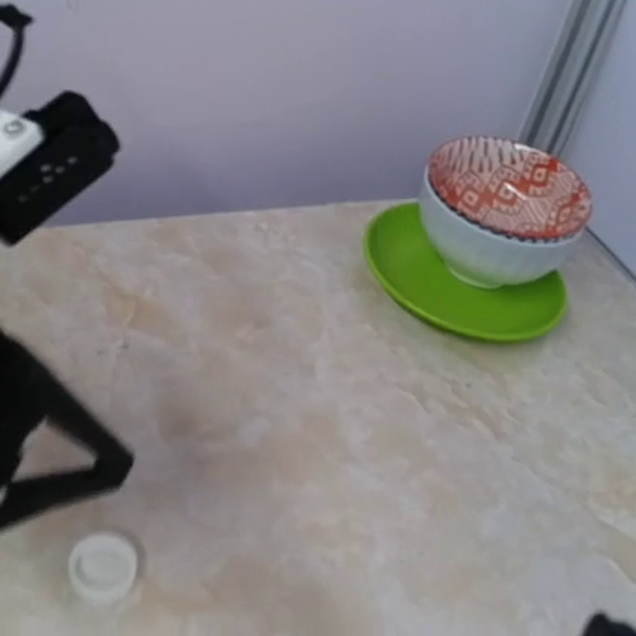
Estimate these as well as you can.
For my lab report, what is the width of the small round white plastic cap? Approx. 0.031 m.
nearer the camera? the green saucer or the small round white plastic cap The small round white plastic cap.
